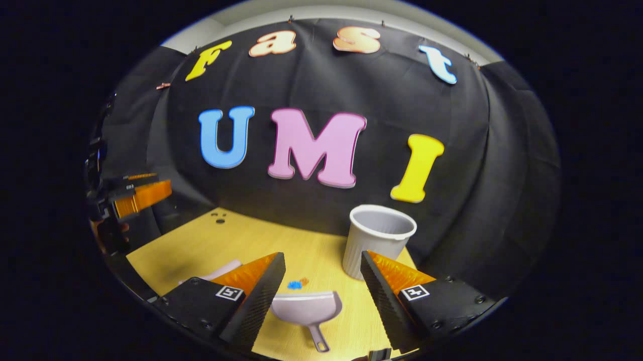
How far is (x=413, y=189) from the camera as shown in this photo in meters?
0.562

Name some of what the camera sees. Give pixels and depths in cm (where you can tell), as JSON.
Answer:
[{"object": "pink broom", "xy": [220, 271]}, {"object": "white ribbed garbage bin", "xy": [378, 240], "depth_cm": 37.6}, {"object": "light grey dustpan", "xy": [306, 307]}]

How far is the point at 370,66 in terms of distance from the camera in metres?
0.414

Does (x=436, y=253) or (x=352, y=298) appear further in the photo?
(x=436, y=253)

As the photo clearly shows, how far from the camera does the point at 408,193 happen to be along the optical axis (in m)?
0.570

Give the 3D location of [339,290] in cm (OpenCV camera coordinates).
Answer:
(5.5, 37.9, 40.3)

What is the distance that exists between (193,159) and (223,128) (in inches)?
11.08

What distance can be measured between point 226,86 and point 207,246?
75.4cm

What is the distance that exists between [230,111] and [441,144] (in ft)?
2.803

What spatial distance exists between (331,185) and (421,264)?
74.8 centimetres

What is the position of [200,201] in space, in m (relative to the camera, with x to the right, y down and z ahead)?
(-0.680, 0.110, 0.704)

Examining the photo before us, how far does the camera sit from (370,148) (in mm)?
536

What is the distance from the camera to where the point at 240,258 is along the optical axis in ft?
1.556

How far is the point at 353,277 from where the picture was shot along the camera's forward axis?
0.448 metres

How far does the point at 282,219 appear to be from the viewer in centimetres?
69.5

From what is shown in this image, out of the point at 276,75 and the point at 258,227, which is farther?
the point at 258,227

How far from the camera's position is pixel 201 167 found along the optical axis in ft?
2.073

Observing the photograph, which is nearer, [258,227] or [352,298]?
[352,298]
